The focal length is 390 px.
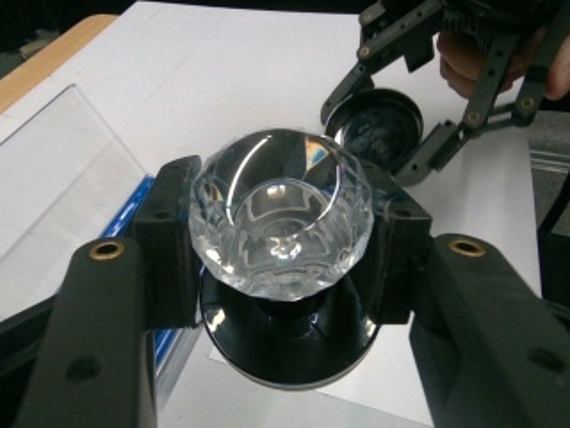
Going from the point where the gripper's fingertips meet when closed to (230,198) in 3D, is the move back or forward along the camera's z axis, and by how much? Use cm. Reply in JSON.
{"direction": "back", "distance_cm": 2.3}

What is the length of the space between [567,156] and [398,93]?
1358mm

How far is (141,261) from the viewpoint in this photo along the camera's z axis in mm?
73

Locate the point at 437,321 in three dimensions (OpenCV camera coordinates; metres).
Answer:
(0.028, 0.020, 0.074)

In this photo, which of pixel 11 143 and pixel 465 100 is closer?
pixel 11 143

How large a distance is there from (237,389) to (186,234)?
15.4 cm

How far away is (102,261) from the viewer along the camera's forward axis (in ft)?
0.232

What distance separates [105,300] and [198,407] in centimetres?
16.6

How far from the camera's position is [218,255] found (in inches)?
3.20

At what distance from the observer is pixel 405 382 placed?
20.9 centimetres

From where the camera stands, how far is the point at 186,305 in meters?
0.084

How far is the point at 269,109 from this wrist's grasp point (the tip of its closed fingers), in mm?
278

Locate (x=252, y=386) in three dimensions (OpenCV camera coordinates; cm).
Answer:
(-1.8, 9.3, 20.8)

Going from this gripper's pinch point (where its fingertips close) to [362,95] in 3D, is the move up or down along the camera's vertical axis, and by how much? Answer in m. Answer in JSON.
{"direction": "up", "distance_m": 0.062}

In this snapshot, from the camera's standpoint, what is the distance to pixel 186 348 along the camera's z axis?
8.70 inches

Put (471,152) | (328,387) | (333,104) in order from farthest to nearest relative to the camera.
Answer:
1. (471,152)
2. (333,104)
3. (328,387)

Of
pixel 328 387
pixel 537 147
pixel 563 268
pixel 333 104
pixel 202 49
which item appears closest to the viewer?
pixel 328 387

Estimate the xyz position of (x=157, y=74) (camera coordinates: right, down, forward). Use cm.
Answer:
(-14.3, -15.7, 42.0)

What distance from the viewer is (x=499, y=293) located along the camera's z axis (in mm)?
66

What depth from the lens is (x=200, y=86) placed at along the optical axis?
40.0cm

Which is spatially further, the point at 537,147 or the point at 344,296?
the point at 537,147

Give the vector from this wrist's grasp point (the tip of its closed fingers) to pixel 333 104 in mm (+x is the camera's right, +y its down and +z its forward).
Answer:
(35, -62, 131)

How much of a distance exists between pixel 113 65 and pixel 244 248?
0.447 meters

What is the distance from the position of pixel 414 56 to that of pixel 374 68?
0.025 m

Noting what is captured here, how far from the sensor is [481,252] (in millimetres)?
77

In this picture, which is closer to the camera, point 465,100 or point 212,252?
point 212,252

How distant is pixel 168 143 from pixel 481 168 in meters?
0.259
